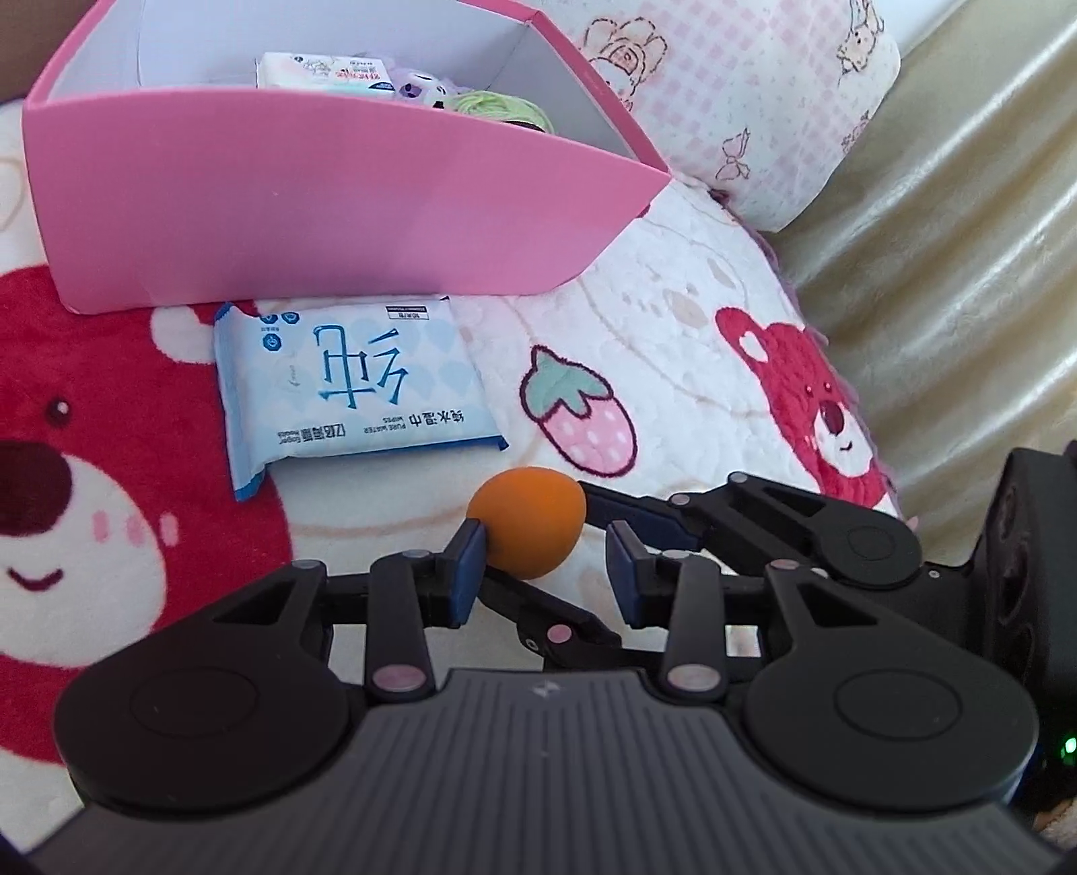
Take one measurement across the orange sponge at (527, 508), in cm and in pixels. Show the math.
Actual size ≈ 3.7 cm
Edges: (510, 469), (554, 568)
Apparent size = √((554 − 510)² + (568 − 469)²) = 108 px
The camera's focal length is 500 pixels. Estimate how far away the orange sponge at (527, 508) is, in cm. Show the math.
Distance = focal length × actual size / apparent size = 500 × 3.7 / 108 = 17.1 cm
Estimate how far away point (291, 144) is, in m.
0.136
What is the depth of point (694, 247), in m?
0.441
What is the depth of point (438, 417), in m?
0.211
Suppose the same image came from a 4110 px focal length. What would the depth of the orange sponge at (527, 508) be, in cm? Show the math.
Distance = focal length × actual size / apparent size = 4110 × 3.7 / 108 = 140.8 cm
